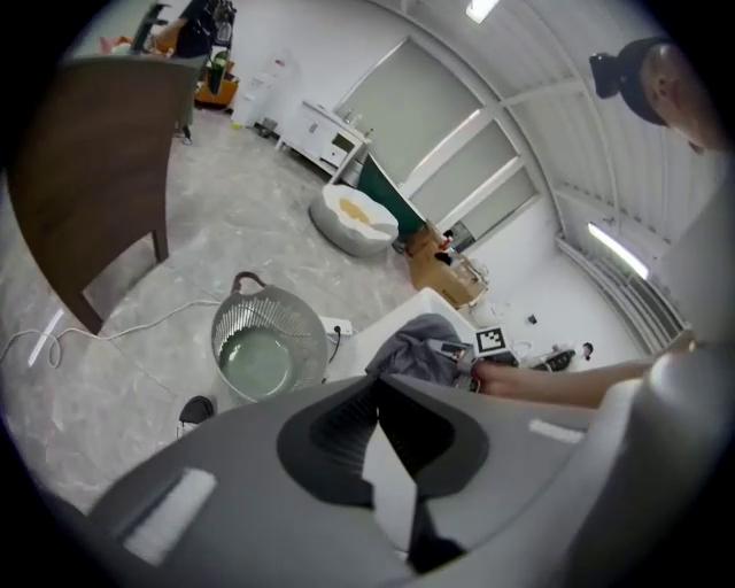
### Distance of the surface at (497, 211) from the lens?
The depth is 265.7 cm.

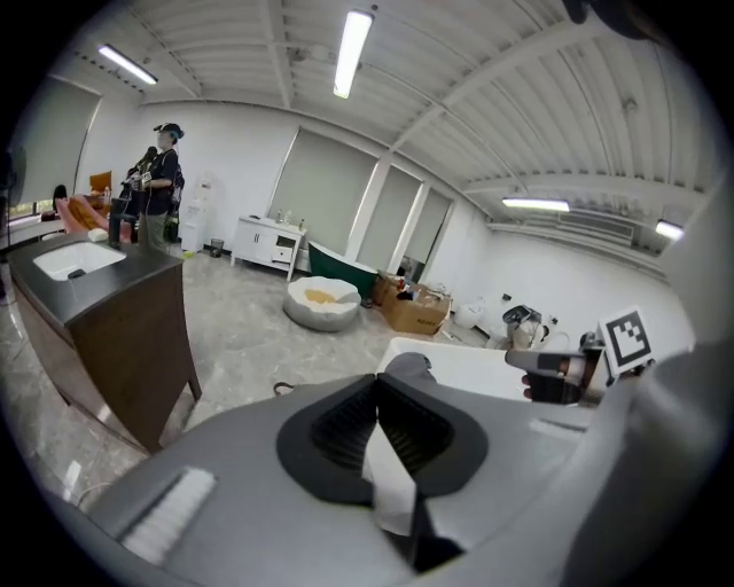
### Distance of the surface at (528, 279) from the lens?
The depth is 288.2 cm.

